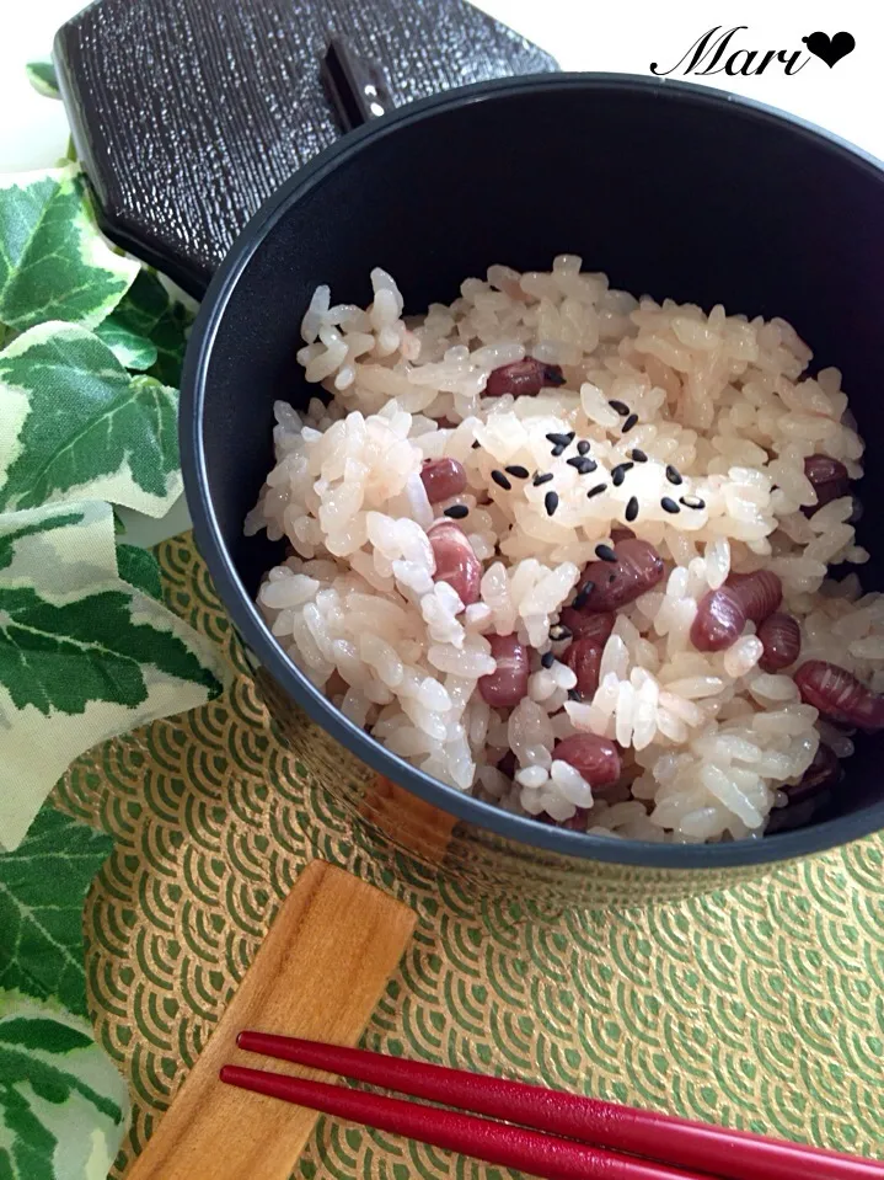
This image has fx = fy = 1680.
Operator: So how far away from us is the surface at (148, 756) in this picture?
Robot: Approximately 25.0 cm.
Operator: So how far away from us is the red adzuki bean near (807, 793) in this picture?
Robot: Approximately 23.4 cm.
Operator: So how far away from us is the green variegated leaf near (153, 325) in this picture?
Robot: Approximately 28.0 cm.
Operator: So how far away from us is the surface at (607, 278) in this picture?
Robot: Approximately 26.9 cm.
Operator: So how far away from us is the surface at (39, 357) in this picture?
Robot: Approximately 25.8 cm.
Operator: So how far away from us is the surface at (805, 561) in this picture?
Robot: Approximately 24.5 cm.
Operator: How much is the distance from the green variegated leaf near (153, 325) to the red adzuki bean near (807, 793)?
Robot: Around 13.1 cm.
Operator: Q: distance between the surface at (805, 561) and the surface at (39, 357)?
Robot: The distance is about 12.0 cm.
